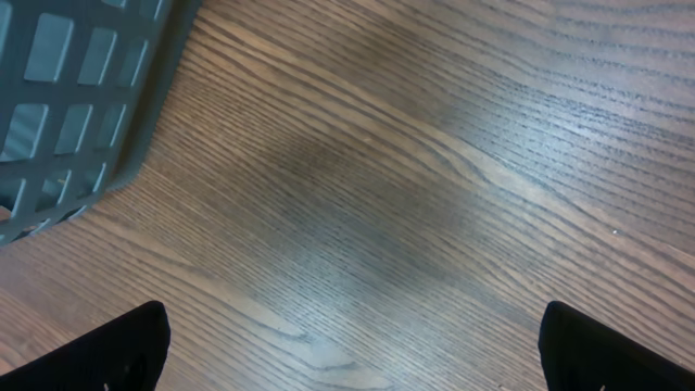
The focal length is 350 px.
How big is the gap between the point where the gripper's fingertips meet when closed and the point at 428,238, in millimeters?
132

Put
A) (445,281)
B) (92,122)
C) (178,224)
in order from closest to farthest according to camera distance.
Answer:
(92,122)
(445,281)
(178,224)

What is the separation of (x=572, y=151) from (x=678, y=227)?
6.8 cm

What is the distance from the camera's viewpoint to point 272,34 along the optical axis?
21.5 cm

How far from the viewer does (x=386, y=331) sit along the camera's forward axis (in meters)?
0.236

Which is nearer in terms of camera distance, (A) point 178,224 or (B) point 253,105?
(B) point 253,105

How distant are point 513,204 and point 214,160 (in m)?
0.192

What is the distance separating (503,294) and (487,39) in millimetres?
149

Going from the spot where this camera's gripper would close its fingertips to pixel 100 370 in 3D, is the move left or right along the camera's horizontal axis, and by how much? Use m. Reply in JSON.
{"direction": "left", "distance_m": 0.049}

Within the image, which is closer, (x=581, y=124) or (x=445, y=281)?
(x=581, y=124)

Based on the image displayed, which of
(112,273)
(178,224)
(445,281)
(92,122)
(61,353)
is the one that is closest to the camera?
(61,353)

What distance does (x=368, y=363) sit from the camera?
0.243m

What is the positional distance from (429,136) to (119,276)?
0.259 metres

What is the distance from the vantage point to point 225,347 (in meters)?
0.267

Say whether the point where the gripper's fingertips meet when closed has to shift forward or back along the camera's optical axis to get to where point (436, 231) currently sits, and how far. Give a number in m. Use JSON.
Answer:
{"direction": "forward", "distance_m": 0.121}

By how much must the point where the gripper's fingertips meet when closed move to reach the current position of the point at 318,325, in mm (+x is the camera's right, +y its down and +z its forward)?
(-20, 56, 151)

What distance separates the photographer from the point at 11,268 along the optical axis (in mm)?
303

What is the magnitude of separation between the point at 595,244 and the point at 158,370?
21.8 centimetres

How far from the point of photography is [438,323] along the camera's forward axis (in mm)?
227

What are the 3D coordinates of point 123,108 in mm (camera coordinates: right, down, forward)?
(-125, -49, 193)

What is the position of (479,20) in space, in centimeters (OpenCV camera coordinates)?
(7.0, -9.6, 19.0)

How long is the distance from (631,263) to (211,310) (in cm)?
27.5

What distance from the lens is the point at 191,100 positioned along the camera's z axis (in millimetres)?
235

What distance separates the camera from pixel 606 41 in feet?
0.588

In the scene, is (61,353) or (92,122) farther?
(92,122)

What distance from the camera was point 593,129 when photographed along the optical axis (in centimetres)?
18.8

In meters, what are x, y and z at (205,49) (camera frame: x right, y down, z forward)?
(-0.093, -0.095, 0.226)
